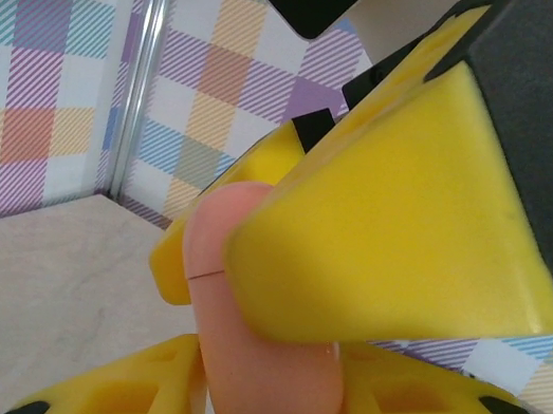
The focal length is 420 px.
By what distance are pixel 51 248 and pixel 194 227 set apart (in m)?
0.619

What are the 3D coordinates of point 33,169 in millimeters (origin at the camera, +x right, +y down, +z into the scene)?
(-401, -62, 663)

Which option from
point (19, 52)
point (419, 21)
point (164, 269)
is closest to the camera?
point (164, 269)

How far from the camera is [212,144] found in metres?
0.777

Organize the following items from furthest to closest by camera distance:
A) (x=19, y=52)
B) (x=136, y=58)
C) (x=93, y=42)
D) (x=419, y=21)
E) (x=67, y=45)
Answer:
(x=136, y=58) → (x=93, y=42) → (x=67, y=45) → (x=19, y=52) → (x=419, y=21)

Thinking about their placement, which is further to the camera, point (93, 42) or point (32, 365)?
point (93, 42)

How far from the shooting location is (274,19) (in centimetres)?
68.6

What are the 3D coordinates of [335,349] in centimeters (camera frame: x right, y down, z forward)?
(0.9, 2.2, 6.5)

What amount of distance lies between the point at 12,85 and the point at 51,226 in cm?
22.0

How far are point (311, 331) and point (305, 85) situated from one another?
2.218 feet

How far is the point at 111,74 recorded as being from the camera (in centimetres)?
73.6

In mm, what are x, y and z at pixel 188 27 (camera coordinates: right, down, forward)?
(-160, -327, 743)

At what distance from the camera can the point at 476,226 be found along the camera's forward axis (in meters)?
0.045

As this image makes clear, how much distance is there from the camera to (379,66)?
12.1cm

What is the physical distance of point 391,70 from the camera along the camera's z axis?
117mm

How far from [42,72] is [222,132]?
0.306 m

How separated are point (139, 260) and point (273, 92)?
0.358 m

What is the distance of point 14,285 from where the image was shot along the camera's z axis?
0.500 meters

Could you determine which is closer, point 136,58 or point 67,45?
point 67,45

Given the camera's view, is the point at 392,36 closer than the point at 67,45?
Yes

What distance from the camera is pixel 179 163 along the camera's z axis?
81.1cm

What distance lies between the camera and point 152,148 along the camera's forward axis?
0.824 m

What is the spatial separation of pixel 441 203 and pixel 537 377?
765 mm
